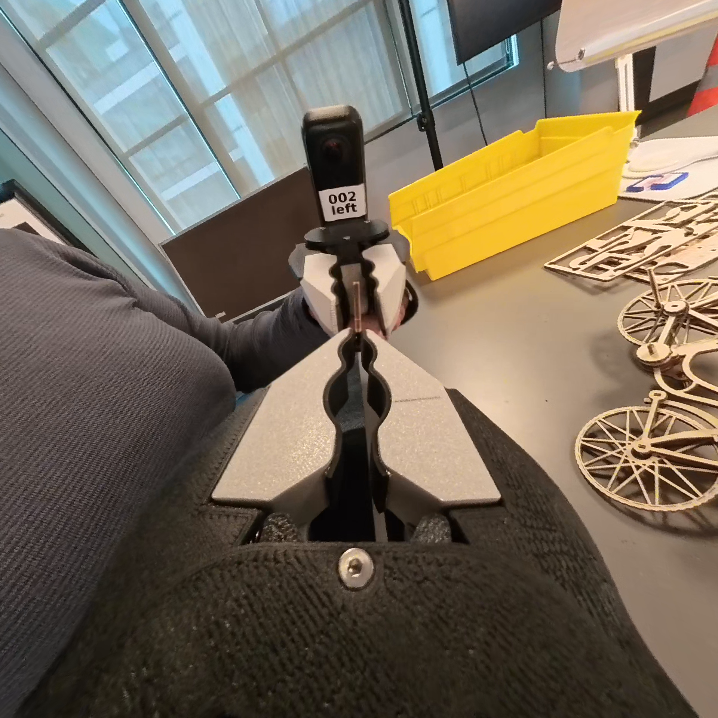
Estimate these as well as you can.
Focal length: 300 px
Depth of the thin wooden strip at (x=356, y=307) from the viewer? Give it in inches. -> 6.1 in
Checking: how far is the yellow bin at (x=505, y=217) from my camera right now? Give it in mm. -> 409 mm
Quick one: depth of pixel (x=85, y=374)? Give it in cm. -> 22.4 cm
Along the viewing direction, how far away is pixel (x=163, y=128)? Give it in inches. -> 90.8 in
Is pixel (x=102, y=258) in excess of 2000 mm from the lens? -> yes
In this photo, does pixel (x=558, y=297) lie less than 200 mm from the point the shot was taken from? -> no
